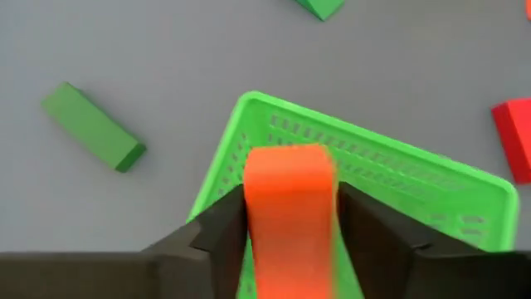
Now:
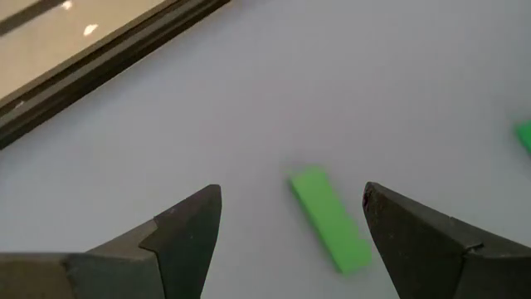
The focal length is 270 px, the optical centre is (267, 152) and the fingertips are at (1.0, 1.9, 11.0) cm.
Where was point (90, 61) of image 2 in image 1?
out of view
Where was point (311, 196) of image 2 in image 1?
[63, 113]
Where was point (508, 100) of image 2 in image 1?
out of view
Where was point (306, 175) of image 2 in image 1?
[57, 94]
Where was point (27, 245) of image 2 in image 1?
out of view
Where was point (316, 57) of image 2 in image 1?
out of view
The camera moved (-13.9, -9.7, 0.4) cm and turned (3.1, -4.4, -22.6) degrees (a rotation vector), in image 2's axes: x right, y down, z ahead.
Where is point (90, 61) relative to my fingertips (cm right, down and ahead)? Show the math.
Same point in image 1: out of view, so can't triangulate
Depth ≈ 20.0 cm
Right of the camera ≈ -13.3 cm
Down from the camera ≈ -6.8 cm
From the fingertips = (right, down, depth) − fingertips = (-13.3, -6.8, 20.0) − (1.0, 1.9, 11.0) = (-14.3, -8.7, 9.0) cm
Is that point where the fingertips would close? no
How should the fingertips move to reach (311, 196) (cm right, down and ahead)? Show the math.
Same point in image 1: (63, 113)
Lens distortion: small
Without the rotation = (63, 113) rotated by (-3.1, 4.4, 22.6) degrees = (121, 62)
Shift in x = 121 − 311 = -190 px
Pixels from centre = 121 − 267 = -146 px
Depth = (focal length × move right − pixels from centre × move ahead) / shift = (270 × (-13.9) − (-146) × 0.4) / (-190) = (-3753 − (-58.4)) / (-190) = -3694.6 / (-190) = 19.4 cm
Right of the camera = (x − centre x) × depth / focal length = (311 − 267) × 19.4 / 270 = 3.2 cm
Down from the camera = (y − centre y) × depth / focal length = (196 − 152) × 19.4 / 270 = 3.2 cm
From the fingertips = (right, down, depth) − fingertips = (3.2, 3.2, 19.4) − (1.0, 1.9, 11.0) = (2.2, 1.3, 8.4) cm
Is that point where the fingertips would close? no
